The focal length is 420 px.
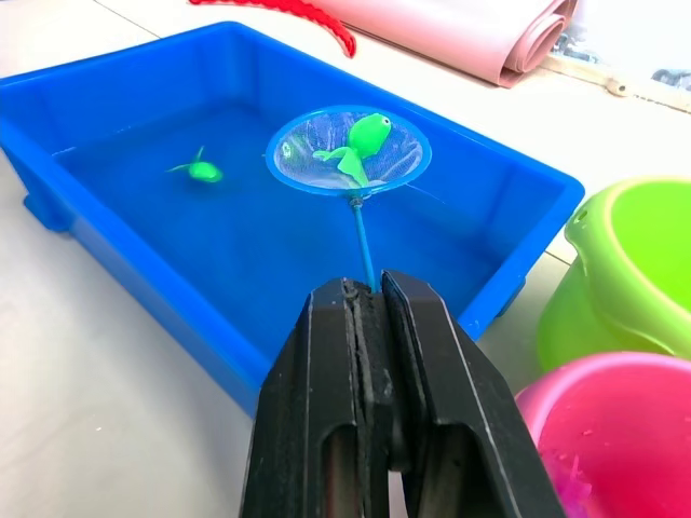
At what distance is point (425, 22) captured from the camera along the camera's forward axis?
497 millimetres

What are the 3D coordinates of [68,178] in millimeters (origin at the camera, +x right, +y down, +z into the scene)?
(-136, -37, 205)

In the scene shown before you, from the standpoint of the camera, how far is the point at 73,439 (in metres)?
0.188

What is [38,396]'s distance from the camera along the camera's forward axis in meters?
0.200

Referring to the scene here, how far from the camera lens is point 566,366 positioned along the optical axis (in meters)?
0.133

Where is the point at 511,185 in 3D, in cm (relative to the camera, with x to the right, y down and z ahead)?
(9.5, -4.0, 24.4)

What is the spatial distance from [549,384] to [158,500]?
16.0 cm

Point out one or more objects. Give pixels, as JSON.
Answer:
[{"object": "net", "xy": [348, 150]}]

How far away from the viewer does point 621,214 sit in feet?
0.631

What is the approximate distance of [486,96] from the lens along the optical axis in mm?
458

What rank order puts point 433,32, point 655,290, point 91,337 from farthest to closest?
point 433,32 → point 91,337 → point 655,290

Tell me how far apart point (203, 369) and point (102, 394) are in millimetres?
48

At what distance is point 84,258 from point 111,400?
9.8cm

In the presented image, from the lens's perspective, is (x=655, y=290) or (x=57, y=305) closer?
(x=655, y=290)

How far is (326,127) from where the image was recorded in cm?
20.2

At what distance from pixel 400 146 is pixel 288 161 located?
0.052 meters

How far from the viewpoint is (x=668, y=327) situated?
14.6cm

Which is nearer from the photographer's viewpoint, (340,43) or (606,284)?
(606,284)
